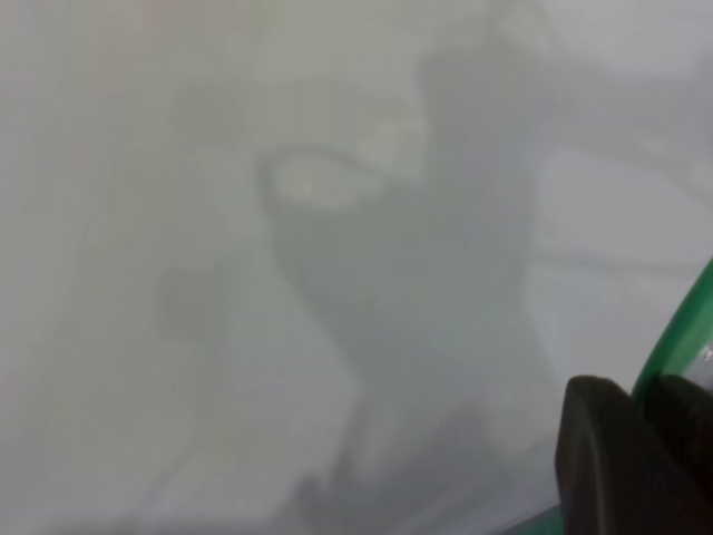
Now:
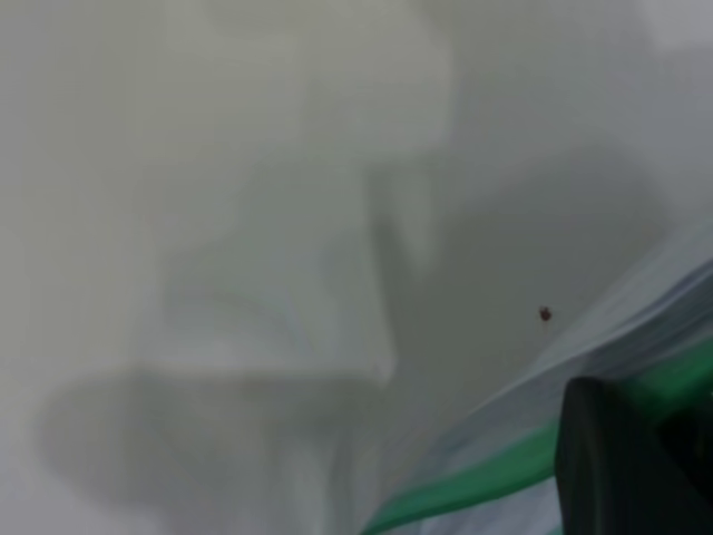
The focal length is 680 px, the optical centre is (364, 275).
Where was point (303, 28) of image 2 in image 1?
[188, 318]
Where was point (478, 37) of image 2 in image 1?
[333, 313]
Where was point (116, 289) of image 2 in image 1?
out of view
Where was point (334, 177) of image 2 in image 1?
[210, 444]
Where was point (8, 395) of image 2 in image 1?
out of view
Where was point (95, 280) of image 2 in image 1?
out of view
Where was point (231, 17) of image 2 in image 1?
[128, 314]
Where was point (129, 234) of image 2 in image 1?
[31, 511]
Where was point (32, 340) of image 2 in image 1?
out of view
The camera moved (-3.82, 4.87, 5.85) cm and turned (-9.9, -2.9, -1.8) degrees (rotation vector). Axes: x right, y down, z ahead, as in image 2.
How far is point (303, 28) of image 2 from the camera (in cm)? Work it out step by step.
Same point in image 1: (188, 318)
Lens distortion: small
Corrected for the turn = (188, 318) rotated by (9.9, 2.9, 1.8) degrees = (224, 195)
Shift in y = 195 − 28 = 167 px
Pixels from centre = 195 − 275 = -80 px
Depth = (focal length × move down − pixels from centre × move ahead) / shift = (680 × 4.87 − (-80) × 5.85) / 167 = (3311.6 − (-468)) / 167 = 3779.6 / 167 = 22.6 cm
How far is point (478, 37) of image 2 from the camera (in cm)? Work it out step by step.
Same point in image 1: (333, 313)
Lens distortion: small
Corrected for the turn = (333, 313) rotated by (9.9, 2.9, 1.8) degrees = (368, 195)
Shift in y = 195 − 37 = 158 px
Pixels from centre = 195 − 275 = -80 px
Depth = (focal length × move down − pixels from centre × move ahead) / shift = (680 × 4.87 − (-80) × 5.85) / 158 = (3311.6 − (-468)) / 158 = 3779.6 / 158 = 23.9 cm
